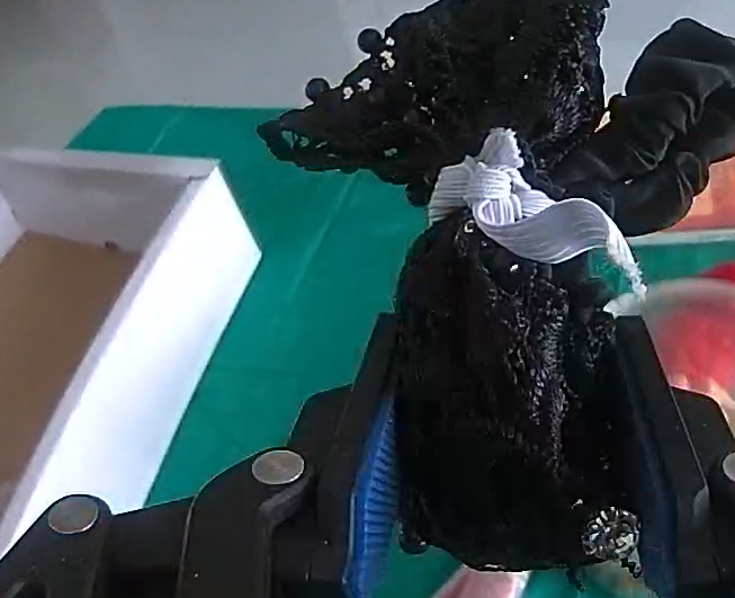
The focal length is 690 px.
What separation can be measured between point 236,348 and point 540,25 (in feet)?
1.43

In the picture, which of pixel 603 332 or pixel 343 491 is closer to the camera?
pixel 343 491

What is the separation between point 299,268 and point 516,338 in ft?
1.53

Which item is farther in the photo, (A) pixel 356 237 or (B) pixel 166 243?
(A) pixel 356 237

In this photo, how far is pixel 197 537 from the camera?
3.07 inches

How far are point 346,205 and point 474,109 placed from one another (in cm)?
46.5

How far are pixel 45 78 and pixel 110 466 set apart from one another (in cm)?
216.1

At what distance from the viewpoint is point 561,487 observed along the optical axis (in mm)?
100

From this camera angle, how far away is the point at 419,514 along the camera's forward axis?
0.11 metres

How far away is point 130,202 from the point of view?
0.57 m

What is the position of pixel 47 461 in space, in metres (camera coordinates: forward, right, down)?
(0.378, -0.192, 0.103)

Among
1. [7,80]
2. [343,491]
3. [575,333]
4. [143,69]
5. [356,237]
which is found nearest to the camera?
[343,491]

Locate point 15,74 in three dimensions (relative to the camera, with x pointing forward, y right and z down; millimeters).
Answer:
(2259, -1344, -740)

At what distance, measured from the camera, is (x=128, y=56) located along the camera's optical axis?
2.08 meters

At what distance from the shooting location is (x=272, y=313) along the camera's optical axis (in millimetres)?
542

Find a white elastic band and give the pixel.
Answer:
(514, 211)

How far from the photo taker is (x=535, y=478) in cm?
10.1

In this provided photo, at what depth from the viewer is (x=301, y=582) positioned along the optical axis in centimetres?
7.7
